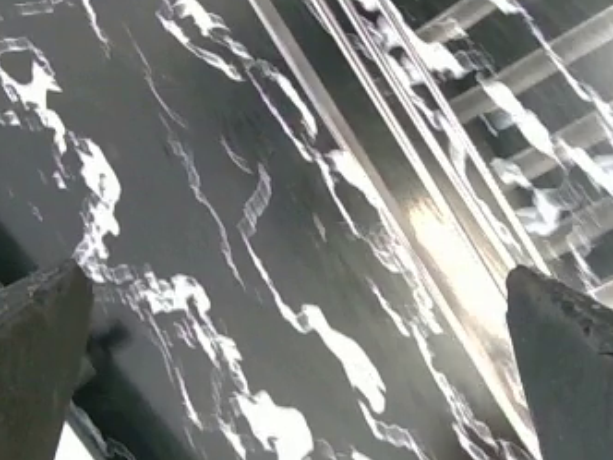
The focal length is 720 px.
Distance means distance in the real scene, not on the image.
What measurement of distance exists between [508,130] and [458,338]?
93mm

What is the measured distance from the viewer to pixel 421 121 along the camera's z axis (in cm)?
29.5

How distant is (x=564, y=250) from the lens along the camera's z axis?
293mm

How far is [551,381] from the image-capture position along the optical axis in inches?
4.91

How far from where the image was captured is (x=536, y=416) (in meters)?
0.13

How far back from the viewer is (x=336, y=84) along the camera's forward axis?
30.1cm

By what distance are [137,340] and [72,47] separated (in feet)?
0.48

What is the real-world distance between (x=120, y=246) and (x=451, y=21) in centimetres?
18.6

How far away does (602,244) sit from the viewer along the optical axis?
28.9 cm

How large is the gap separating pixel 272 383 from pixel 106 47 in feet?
0.57

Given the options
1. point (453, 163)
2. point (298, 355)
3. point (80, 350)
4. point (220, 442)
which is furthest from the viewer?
point (220, 442)

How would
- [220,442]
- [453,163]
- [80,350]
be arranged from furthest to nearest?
[220,442] → [453,163] → [80,350]

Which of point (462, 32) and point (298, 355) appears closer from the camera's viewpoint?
point (462, 32)

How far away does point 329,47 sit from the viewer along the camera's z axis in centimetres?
29.7

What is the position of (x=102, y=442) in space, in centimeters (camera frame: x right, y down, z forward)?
(-10.7, 11.0, 38.3)

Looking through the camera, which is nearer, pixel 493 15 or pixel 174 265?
pixel 493 15

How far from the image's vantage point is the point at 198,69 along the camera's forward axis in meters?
0.32

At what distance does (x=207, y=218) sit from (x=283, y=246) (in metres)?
0.04

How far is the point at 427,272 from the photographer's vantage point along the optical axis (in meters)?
0.31

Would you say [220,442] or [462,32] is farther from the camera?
[220,442]

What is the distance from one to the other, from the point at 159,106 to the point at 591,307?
0.808ft

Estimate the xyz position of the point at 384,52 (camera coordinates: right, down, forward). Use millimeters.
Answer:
(32, -73, 292)

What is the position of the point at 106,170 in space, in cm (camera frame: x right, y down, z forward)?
(-9.5, -2.8, 34.1)
